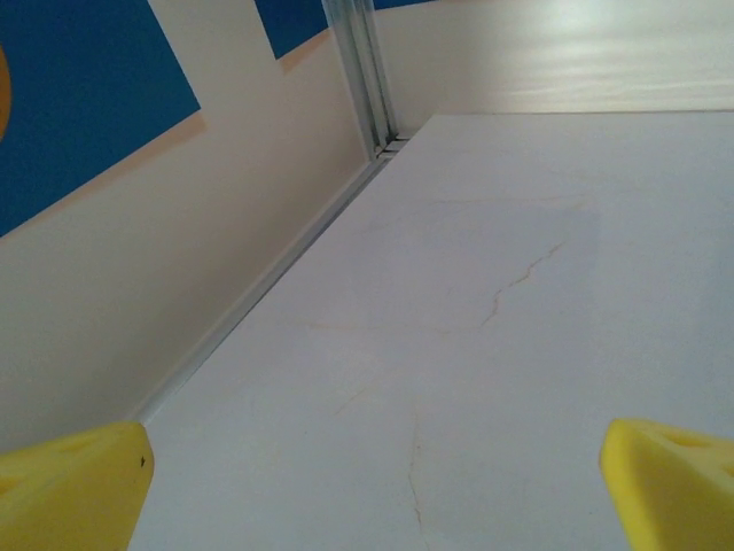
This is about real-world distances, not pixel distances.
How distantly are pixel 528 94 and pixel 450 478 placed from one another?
16.63 inches

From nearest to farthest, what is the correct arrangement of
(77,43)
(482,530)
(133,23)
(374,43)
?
(482,530) < (77,43) < (133,23) < (374,43)

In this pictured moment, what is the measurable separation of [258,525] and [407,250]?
0.225 meters

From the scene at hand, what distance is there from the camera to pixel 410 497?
223 mm

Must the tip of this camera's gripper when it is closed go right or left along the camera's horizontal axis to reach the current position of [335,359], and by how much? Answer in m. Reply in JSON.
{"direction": "left", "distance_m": 0.023}

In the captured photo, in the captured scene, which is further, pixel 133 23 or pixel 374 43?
pixel 374 43

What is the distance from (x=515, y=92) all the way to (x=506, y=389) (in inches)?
14.53

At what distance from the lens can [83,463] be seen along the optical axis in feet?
0.244

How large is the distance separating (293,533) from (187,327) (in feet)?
0.762

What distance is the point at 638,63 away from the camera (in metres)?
0.422

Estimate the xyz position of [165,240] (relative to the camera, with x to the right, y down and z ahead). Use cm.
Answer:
(-16.7, -2.8, 37.1)

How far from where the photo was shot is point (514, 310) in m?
0.298

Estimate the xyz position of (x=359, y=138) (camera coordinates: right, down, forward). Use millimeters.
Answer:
(-11, -177, 585)

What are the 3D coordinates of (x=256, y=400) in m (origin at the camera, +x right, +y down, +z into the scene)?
(-0.073, 0.082, 0.294)

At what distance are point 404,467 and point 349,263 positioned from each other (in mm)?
185

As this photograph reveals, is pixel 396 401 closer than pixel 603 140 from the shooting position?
Yes

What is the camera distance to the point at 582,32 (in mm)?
428

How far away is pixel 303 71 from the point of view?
0.481 m

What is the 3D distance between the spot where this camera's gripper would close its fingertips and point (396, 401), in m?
0.179

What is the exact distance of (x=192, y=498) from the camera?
25.1cm

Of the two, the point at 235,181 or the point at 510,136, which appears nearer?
the point at 235,181

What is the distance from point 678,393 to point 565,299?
84 mm

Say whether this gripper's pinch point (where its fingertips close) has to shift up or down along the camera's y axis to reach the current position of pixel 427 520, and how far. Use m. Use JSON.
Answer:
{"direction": "down", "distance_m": 0.082}

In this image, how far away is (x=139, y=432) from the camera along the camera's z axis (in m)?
0.092

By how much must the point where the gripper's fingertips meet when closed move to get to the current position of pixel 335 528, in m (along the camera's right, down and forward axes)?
(-0.017, 0.090, 0.127)

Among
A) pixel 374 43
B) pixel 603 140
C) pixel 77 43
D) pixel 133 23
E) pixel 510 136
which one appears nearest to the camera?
pixel 77 43

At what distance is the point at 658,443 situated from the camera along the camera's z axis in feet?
0.252
